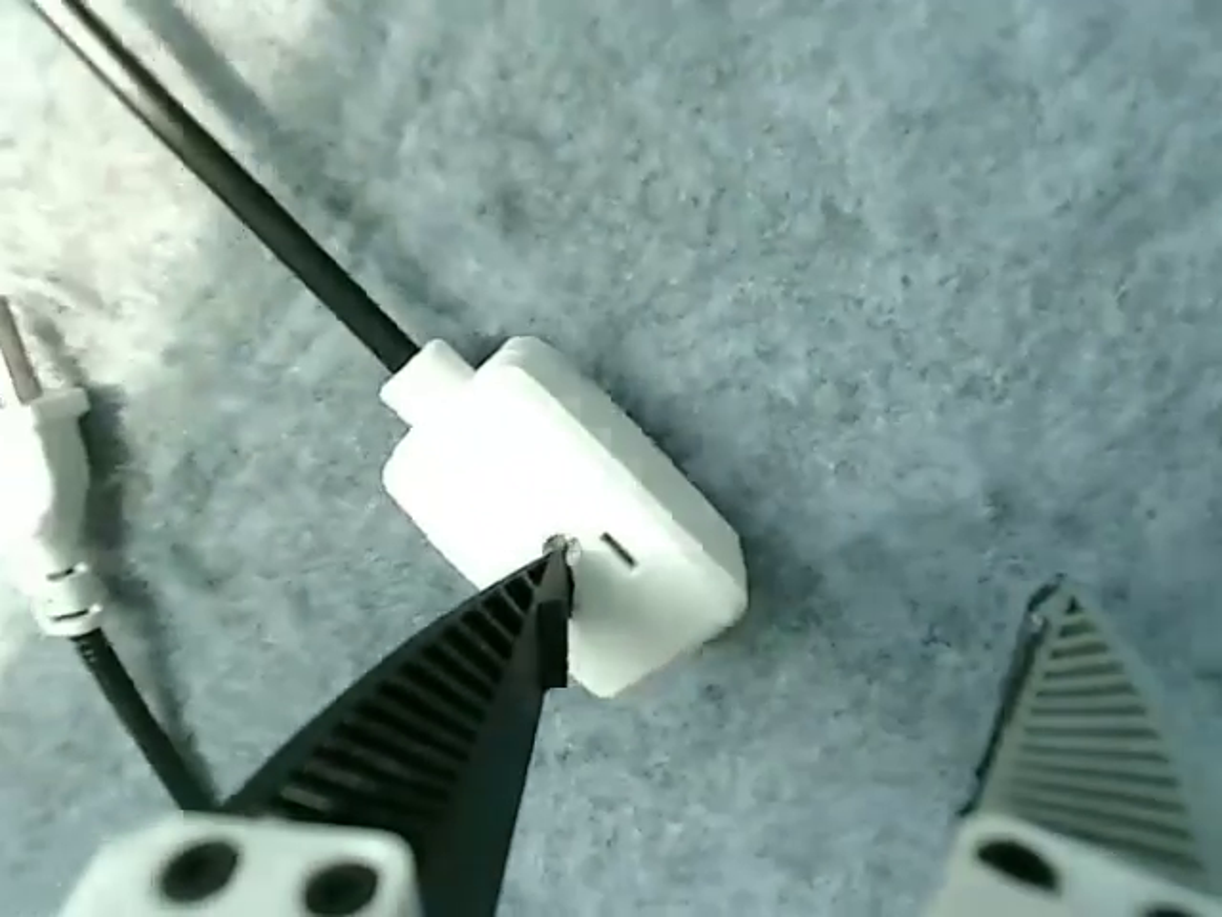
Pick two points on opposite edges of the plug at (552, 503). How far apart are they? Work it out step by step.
Actual size ≈ 5.7 cm
Opposite edges: (410, 361), (696, 647)
Size in the image = √((696 − 410)² + (647 − 361)²) = 404 px
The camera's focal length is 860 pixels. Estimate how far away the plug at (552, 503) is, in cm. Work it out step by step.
Depth = focal length × actual size ÷ size in the image = 860 × 5.7 ÷ 404 = 12.1 cm
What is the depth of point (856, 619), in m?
0.137
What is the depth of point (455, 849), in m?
0.082
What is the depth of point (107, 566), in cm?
13.7
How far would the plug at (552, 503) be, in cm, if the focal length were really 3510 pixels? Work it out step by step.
Depth = focal length × actual size ÷ size in the image = 3510 × 5.7 ÷ 404 = 49.5 cm
